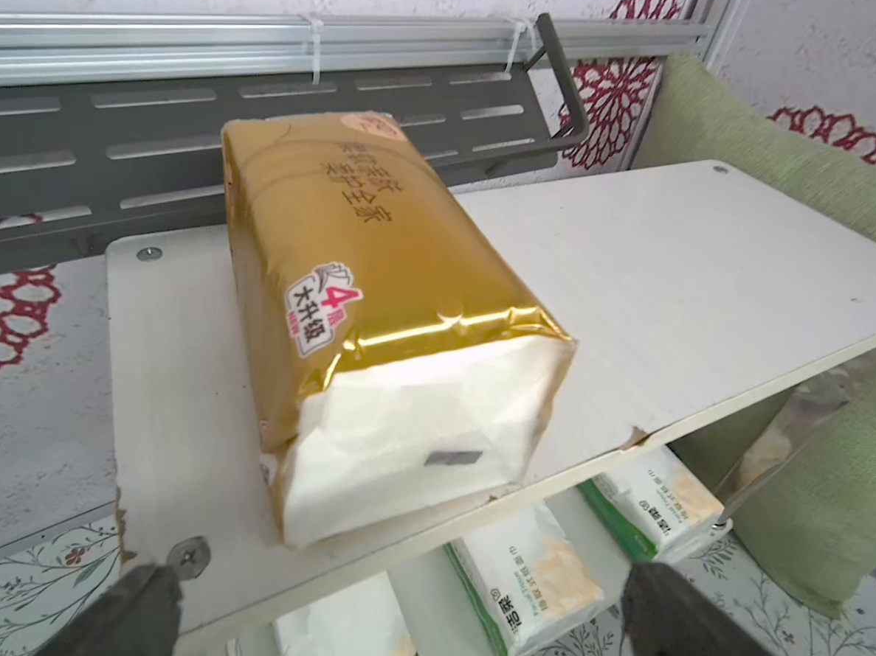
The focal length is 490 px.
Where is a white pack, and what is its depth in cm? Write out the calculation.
Location: (524, 573)
Edge pixels: (474, 605), (578, 554)
Apparent span = √((578 − 474)² + (605 − 554)²) = 116 px
True span ≈ 9.0 cm
Depth = focal length × true span / apparent span = 490 × 9.0 / 116 = 38.0 cm
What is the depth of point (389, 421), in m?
0.135
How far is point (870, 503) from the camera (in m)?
0.424
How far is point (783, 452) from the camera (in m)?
0.440
